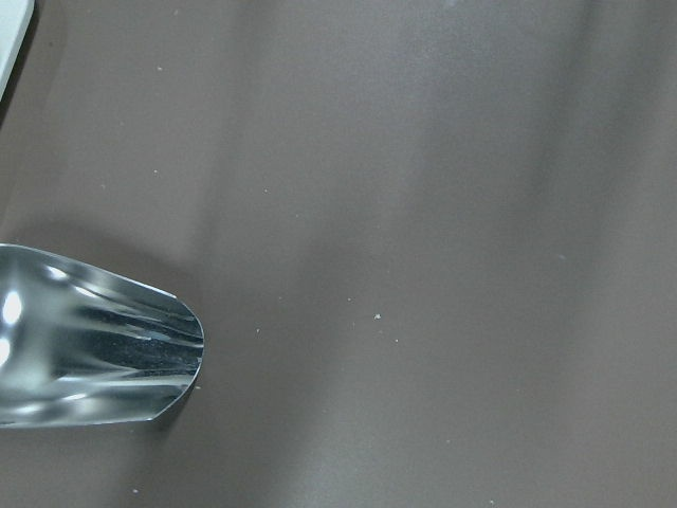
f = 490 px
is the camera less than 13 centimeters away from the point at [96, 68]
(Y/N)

N.

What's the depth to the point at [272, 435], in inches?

11 inches.

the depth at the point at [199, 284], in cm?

30 centimeters.

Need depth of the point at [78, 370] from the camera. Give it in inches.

11 inches.

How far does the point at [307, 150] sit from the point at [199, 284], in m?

0.10 meters.

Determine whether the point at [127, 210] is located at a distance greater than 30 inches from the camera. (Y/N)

N.

